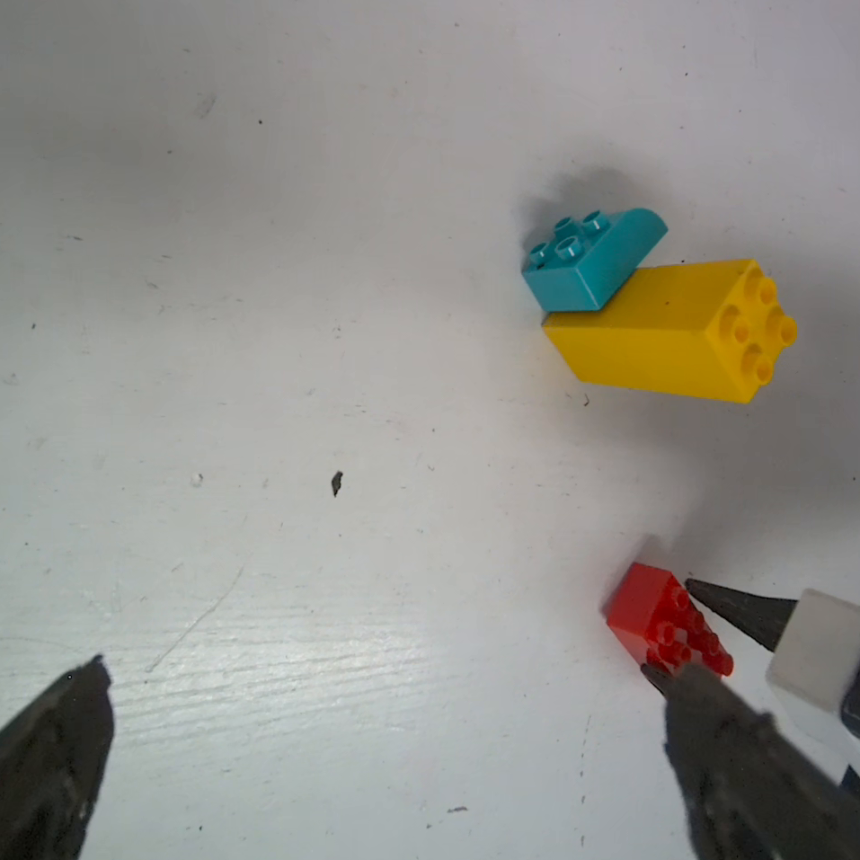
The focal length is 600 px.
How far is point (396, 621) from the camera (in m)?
0.23
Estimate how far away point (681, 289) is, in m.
0.21
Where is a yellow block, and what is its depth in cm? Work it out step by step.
Position in the image: (695, 331)
Edges: (664, 267), (676, 393)
Size in the image = √((676 - 664)² + (393 - 267)²) = 127 px
Actual size ≈ 4.3 cm
Distance from the camera = focal length × actual size / size in the image = 600 × 4.3 / 127 = 20.3 cm
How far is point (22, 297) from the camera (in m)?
0.17
